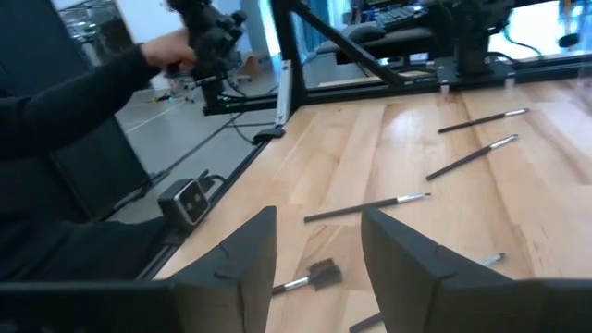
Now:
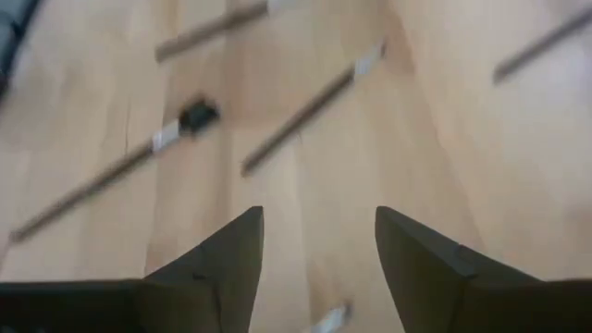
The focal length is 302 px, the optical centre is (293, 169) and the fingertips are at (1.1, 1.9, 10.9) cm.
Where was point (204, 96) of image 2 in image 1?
[332, 258]
